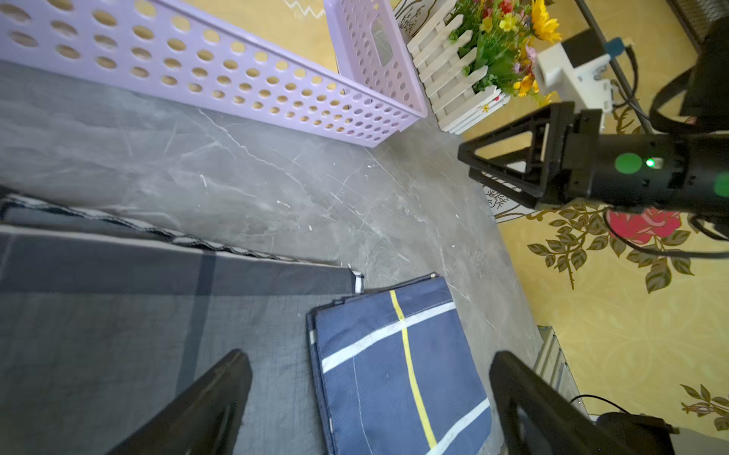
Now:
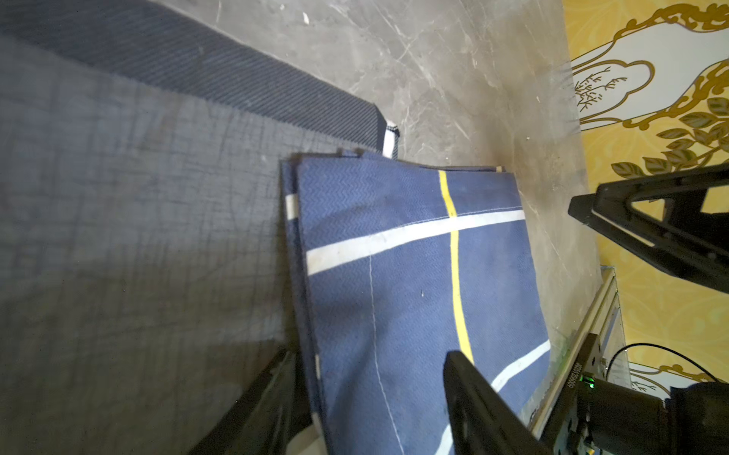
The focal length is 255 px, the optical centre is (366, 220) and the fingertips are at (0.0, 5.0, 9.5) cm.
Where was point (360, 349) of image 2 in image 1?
[352, 414]
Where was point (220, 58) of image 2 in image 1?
[281, 275]
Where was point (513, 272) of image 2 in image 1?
[452, 348]
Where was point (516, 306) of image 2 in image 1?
[458, 374]
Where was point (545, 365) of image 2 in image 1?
[488, 419]
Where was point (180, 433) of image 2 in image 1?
out of view
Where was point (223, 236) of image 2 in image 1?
[281, 358]
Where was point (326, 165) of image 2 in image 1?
[328, 312]
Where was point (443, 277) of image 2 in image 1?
[400, 362]
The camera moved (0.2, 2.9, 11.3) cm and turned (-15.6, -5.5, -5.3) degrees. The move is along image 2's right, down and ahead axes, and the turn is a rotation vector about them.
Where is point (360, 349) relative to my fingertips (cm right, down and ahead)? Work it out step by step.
Match in image 1: (352, 414)
Lens distortion: small, but non-square pixels can throw off triangulation
Depth ≈ 10.7 cm
Right of the camera ≈ -0.3 cm
Down from the camera ≈ 5.1 cm
From the fingertips = (right, down, depth) - fingertips = (-0.3, 5.1, 10.7) - (0.0, 5.0, 9.5) = (-0.3, 0.1, 1.2) cm
If I closed now, would that point be between the fingertips? maybe
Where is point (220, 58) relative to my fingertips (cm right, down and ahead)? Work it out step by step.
Match in image 1: (281, 275)
Lens distortion: small, but non-square pixels can throw off triangulation
Depth ≈ 8.2 cm
Right of the camera ≈ -4.7 cm
Down from the camera ≈ -4.9 cm
From the fingertips = (right, down, depth) - fingertips = (-4.7, -4.9, 8.2) - (0.0, 5.0, 9.5) = (-4.7, -9.9, -1.3) cm
If I closed now, would that point be between the fingertips? no
